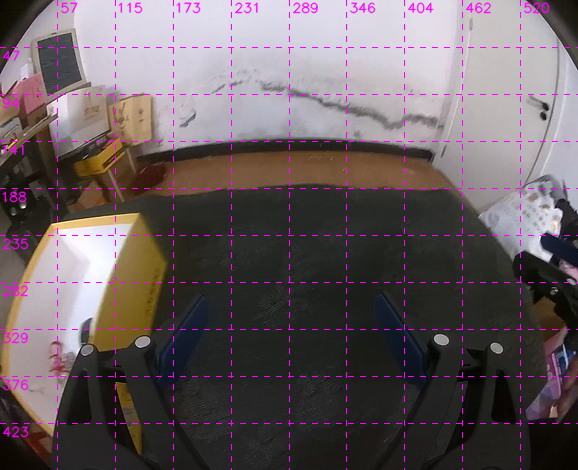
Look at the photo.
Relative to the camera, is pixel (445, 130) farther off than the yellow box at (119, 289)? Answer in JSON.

{"result": true}

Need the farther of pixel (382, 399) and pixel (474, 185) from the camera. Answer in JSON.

{"result": "pixel (474, 185)"}

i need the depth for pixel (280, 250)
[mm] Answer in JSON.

{"result_mm": 343}

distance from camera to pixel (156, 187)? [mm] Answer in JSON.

{"result_mm": 1247}

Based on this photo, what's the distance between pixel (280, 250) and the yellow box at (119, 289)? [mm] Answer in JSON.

{"result_mm": 236}

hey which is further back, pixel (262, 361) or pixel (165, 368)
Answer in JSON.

{"result": "pixel (262, 361)"}

